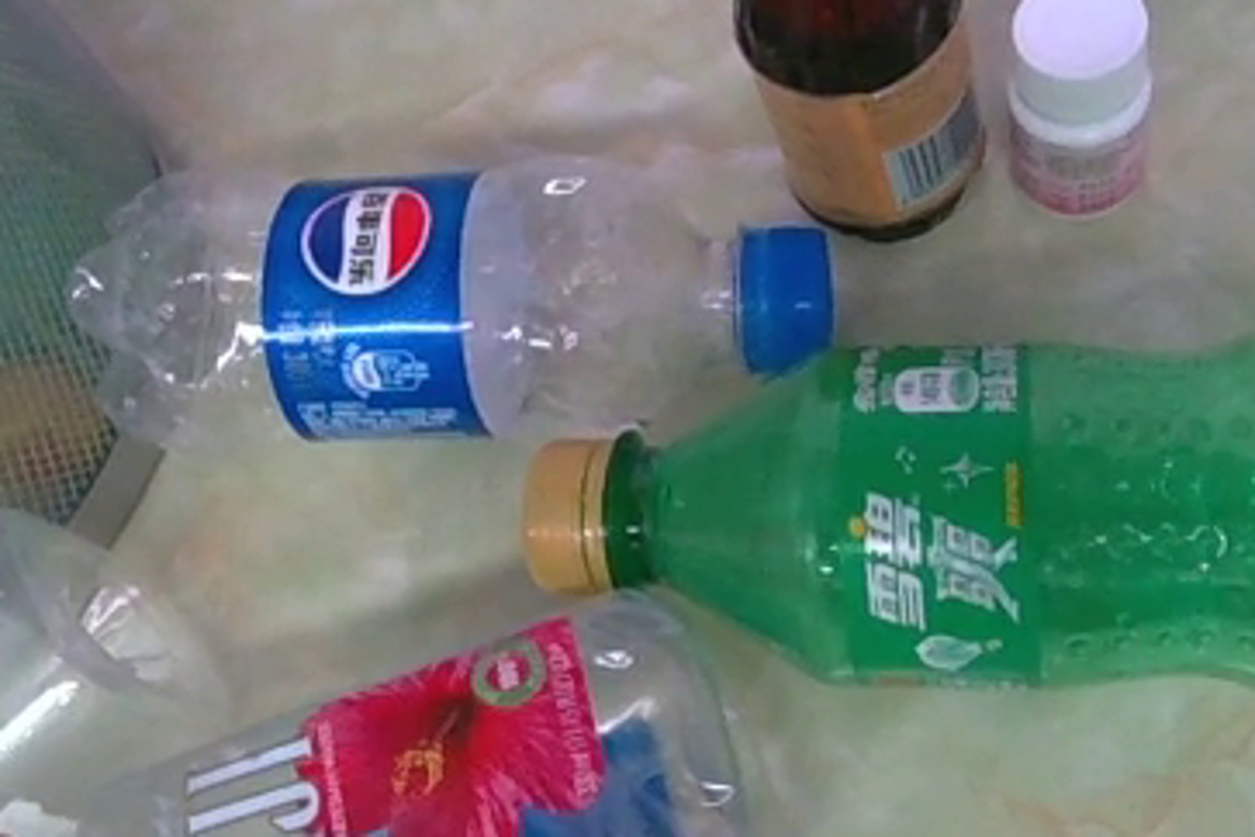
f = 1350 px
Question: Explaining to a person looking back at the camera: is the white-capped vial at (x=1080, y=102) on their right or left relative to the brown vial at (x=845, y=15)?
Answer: left

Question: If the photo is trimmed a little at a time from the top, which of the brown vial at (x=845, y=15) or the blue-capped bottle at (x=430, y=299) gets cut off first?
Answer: the brown vial

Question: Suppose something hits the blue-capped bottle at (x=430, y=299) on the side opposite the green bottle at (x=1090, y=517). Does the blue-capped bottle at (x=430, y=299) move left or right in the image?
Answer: right

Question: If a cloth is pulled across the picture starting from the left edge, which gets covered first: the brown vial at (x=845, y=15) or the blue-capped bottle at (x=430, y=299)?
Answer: the blue-capped bottle

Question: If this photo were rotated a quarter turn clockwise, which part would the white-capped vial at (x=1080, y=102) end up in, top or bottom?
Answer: bottom

